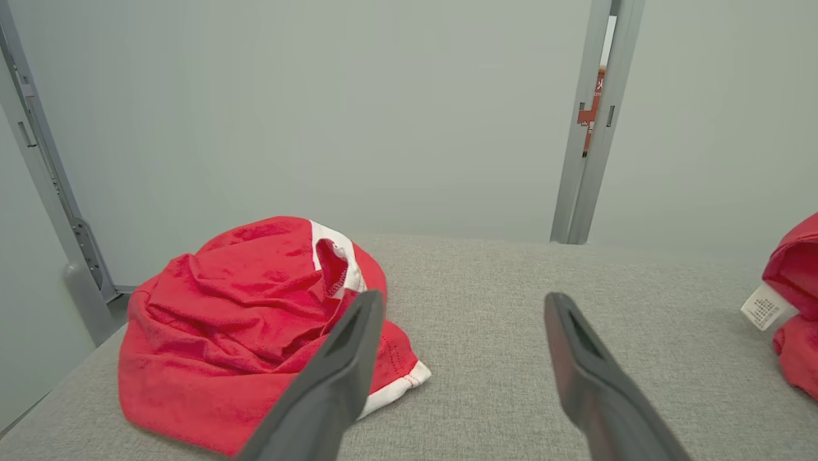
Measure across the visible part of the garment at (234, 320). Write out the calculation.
Real size ≈ 21.2 cm
Endpoints: (136, 423), (324, 226)
Size in pixels = √((324 - 136)² + (423 - 226)²) = 272 px
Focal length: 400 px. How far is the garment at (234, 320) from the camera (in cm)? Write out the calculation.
Distance from the camera = focal length × real size / size in pixels = 400 × 21.2 / 272 = 31.2 cm
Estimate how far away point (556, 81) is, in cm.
66.3
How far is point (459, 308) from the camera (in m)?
0.342
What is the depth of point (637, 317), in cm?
34.2
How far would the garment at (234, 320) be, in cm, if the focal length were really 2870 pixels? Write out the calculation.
Distance from the camera = focal length × real size / size in pixels = 2870 × 21.2 / 272 = 223.7 cm
